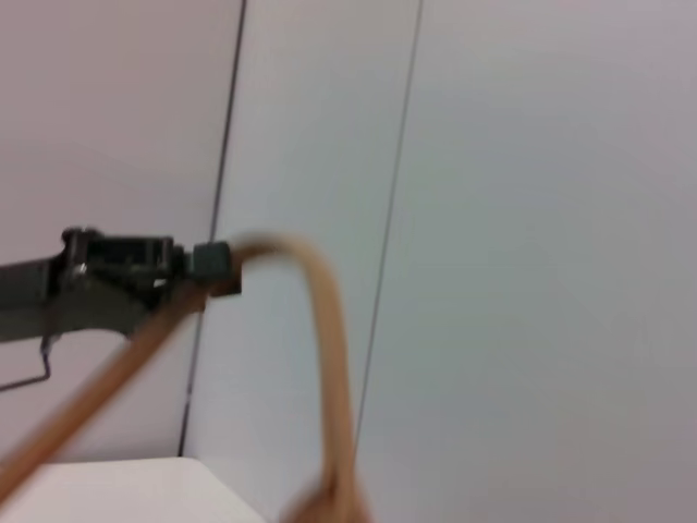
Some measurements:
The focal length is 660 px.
How much distance separates the camera from the point at (581, 449)? Reply in plain English.

Around 44.5 cm.

How much distance separates the camera from the point at (389, 32)? Reply in plain English.

Around 65.2 cm.

How much distance separates the camera from the point at (236, 342)? Reply in plain English.

Around 84.4 cm.

How much distance separates the camera from the point at (221, 496)? Reply in plain English.

Around 80.0 cm.

How much distance separates the camera from the point at (354, 169)? Reply in plain English.

Around 67.8 cm.

How much distance separates the camera from the point at (278, 121)? Reply in plain English.

Around 80.9 cm.

Compute the depth of the point at (428, 268) in camera coordinates. Reply in plain English.

The camera is 57.8 cm from the point at (428, 268).

How much is the distance from the point at (236, 342) to the point at (221, 496)? Reply in plain English.

Approximately 18.5 cm.

